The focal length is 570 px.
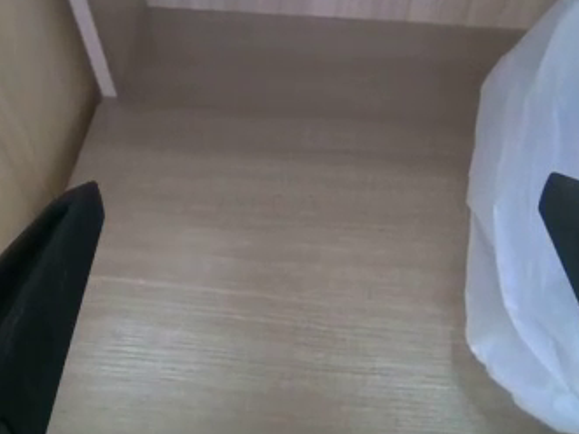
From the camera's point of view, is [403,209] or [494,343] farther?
[403,209]

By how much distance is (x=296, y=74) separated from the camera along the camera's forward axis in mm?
572

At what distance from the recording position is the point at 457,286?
445mm

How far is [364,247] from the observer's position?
46.1 centimetres

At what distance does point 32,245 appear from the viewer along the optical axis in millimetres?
104

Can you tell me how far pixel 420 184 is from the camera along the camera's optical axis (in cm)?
50.0

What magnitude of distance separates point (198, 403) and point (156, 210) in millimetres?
164

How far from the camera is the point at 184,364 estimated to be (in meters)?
0.399

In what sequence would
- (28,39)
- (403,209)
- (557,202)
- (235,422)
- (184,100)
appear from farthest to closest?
(184,100) → (403,209) → (28,39) → (235,422) → (557,202)

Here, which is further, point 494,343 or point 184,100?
point 184,100

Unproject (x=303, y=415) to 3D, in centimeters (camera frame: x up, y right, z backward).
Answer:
(-13.3, 0.9, -38.3)

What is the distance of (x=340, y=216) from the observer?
476mm

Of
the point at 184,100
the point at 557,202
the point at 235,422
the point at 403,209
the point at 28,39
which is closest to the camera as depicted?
the point at 557,202

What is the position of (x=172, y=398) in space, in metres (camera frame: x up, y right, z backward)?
(-0.123, -0.080, -0.386)

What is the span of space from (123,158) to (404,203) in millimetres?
246

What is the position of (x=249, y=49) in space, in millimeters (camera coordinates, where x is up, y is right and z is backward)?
(171, -42, -589)

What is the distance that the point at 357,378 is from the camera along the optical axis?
0.399 metres

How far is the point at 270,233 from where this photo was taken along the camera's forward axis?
18.26 inches

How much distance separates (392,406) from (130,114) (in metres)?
0.343

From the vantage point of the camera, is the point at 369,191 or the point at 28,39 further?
the point at 369,191

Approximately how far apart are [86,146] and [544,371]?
403 millimetres

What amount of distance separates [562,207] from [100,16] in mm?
458

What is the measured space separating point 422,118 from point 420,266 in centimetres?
16.2
